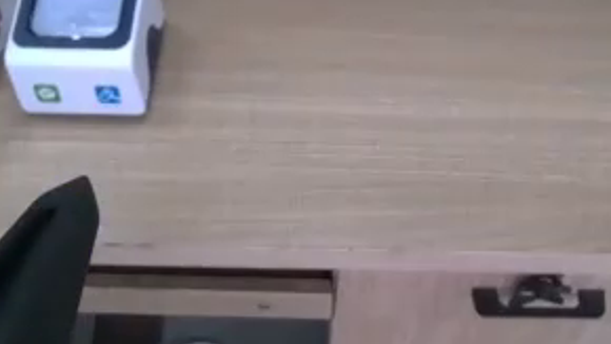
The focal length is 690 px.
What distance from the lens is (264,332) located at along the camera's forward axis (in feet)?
3.87

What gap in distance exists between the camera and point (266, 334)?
1179 mm

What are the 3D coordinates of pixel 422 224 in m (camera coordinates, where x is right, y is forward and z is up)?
(0.083, 0.481, -0.037)

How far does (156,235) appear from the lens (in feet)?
1.55

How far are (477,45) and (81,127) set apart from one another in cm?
32.5

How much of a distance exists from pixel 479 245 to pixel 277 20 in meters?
0.26

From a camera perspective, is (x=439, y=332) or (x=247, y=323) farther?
(x=247, y=323)

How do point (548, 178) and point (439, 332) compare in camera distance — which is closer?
point (548, 178)

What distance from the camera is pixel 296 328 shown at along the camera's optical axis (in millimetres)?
1186

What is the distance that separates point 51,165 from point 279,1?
240 mm

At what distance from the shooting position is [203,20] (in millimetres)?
598

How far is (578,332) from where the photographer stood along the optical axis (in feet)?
2.06

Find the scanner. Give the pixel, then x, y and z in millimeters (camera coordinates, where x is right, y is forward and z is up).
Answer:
(79, 28), at (-160, 507, 102)

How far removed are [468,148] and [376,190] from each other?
81mm

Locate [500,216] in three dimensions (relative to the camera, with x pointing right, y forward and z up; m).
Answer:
(0.139, 0.487, -0.032)

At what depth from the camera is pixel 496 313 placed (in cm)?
54.8

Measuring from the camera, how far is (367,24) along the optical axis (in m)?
0.60
